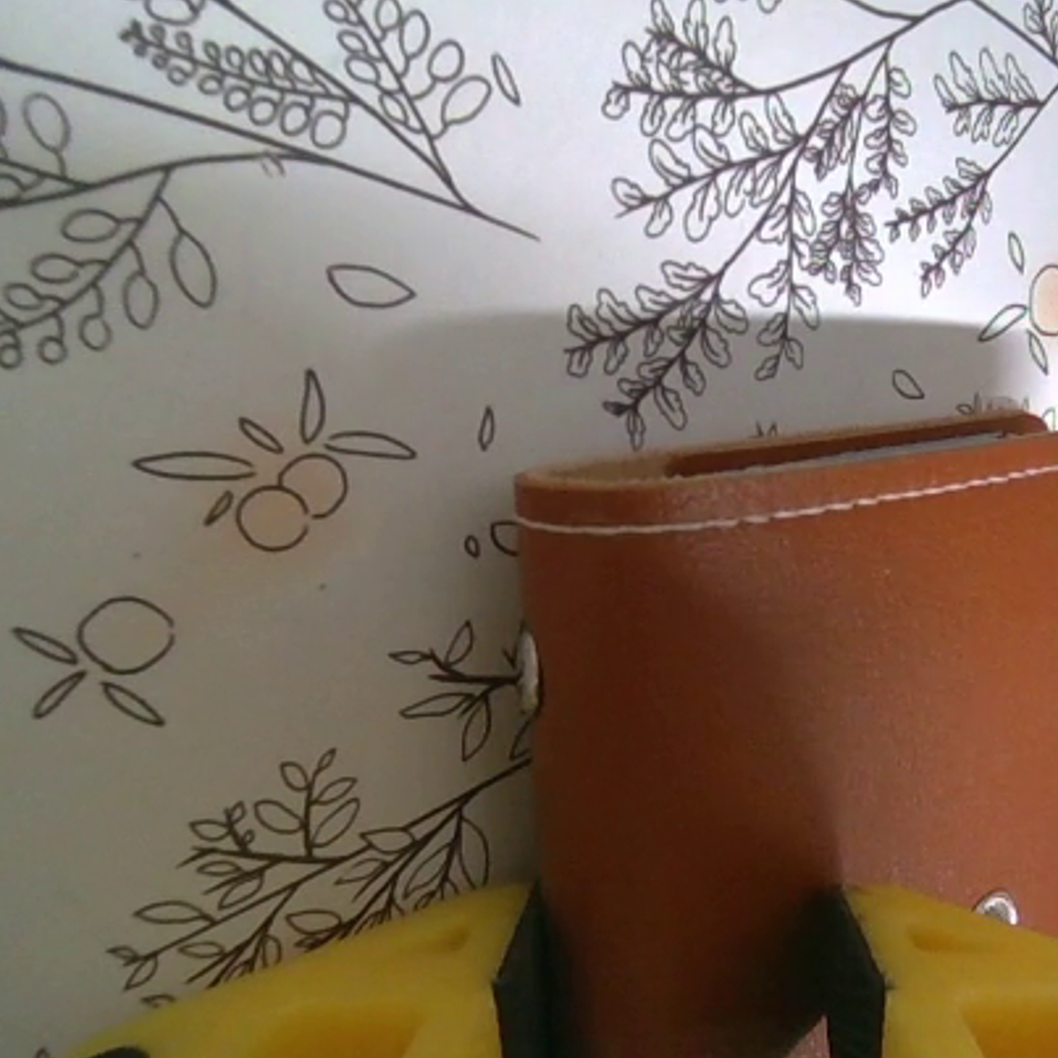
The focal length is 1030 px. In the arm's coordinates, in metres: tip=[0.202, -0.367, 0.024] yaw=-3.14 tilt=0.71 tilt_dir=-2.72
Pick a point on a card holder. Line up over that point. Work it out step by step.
Card holder: at (833, 689)
Going straight down, the gripper lands at: (690, 932)
Gap right in the image ~ 0.010 m
Gap up in the image ~ 0.023 m
Image right, in the arm's axes = (cos(yaw), sin(yaw)) = (cos(-3.14), sin(-3.14)) = (-1.000, -0.002)
Image up, in the arm's axes = (-sin(yaw), cos(yaw)) = (0.002, -1.000)
Move = gap right * image right + gap up * image up = 0.010 * (-1.000, -0.002) + 0.023 * (0.002, -1.000) = (-0.010, -0.023) m
New position = tip + move = (0.202, -0.367) + (-0.010, -0.023) = (0.192, -0.390) m
Length of the move = sqrt((-0.010)**2 + (-0.023)**2) = 0.025 m
Lined up already (within 0.02 m)? 0.025 >= 0.02, so no
